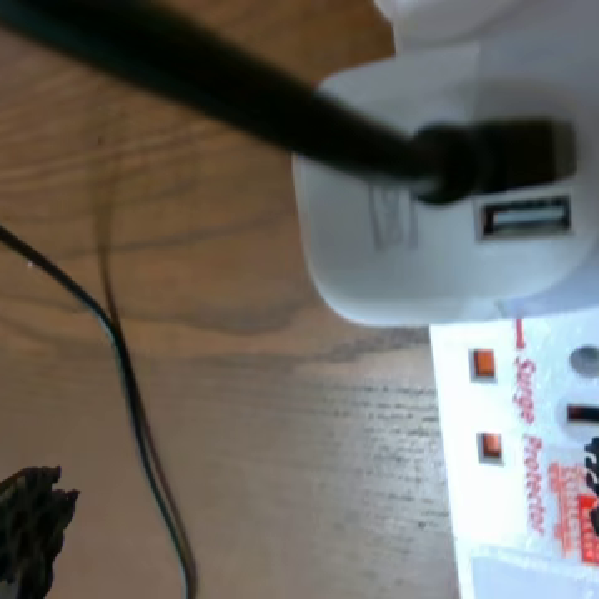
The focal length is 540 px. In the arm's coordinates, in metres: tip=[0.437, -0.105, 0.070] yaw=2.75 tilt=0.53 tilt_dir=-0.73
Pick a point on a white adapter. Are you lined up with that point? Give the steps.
White adapter: pixel (571, 243)
Where the gripper would land: (435, 355)
Gap right in the image ~ 0.036 m
Gap up in the image ~ 0.045 m
Image right, in the arm's axes = (cos(yaw), sin(yaw)) = (cos(2.75), sin(2.75)) = (-0.924, 0.382)
Image up, in the arm's axes = (-sin(yaw), cos(yaw)) = (-0.382, -0.924)
Move = gap right * image right + gap up * image up = 0.036 * (-0.924, 0.382) + 0.045 * (-0.382, -0.924) = (-0.050, -0.028) m
Target = tip + move = (0.437, -0.105) + (-0.050, -0.028) = (0.387, -0.133) m
Length of the move = sqrt((-0.050)**2 + (-0.028)**2) = 0.057 m
Lined up (within 0.02 m)? 0.057 >= 0.02, so no
